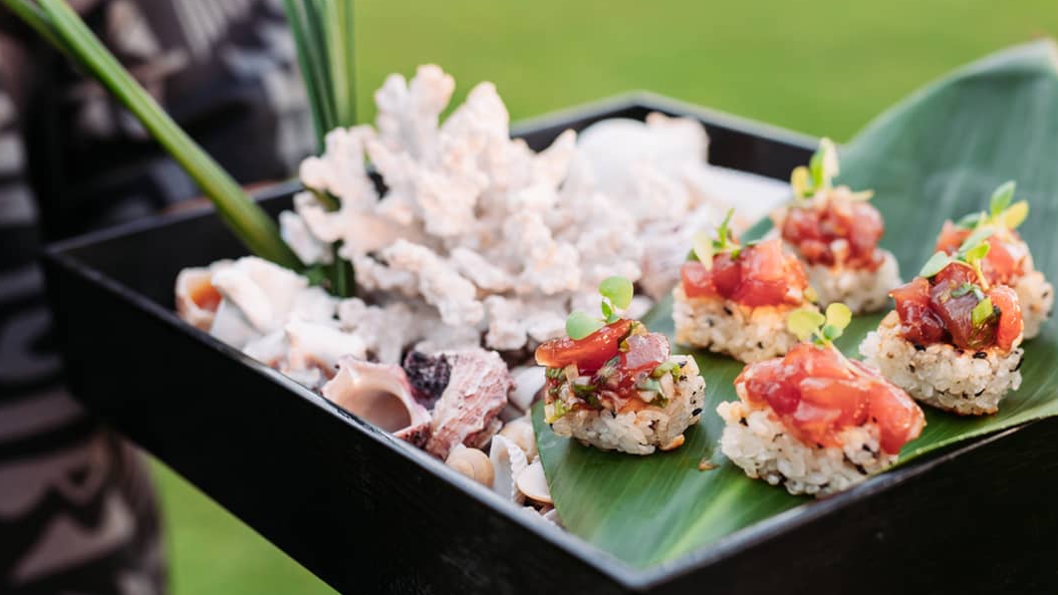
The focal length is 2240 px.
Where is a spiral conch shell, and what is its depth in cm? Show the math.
Position in the image: (380, 398)
Edges: (337, 372), (430, 429)
Size in the image = √((430 − 337)² + (429 − 372)²) = 109 px
Real size ≈ 2.8 cm
Distance = focal length × real size ÷ size in the image = 2240 × 2.8 ÷ 109 = 57.5 cm
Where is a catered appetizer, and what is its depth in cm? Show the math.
Position in the image: (816, 414)
Edges: (724, 423), (917, 405)
Size in the image = √((917 − 724)² + (423 − 405)²) = 194 px
Real size ≈ 4.4 cm
Distance = focal length × real size ÷ size in the image = 2240 × 4.4 ÷ 194 = 50.8 cm
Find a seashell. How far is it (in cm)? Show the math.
Position in the image: (468, 402)
Edges: (442, 457), (491, 351)
Size in the image = √((491 − 442)² + (457 − 351)²) = 117 px
Real size ≈ 3.0 cm
Distance = focal length × real size ÷ size in the image = 2240 × 3.0 ÷ 117 = 57.4 cm
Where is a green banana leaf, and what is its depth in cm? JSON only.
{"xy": [914, 206], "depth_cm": 69.2}
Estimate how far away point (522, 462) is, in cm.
55.2
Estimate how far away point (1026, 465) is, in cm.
52.8
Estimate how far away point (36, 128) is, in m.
0.805
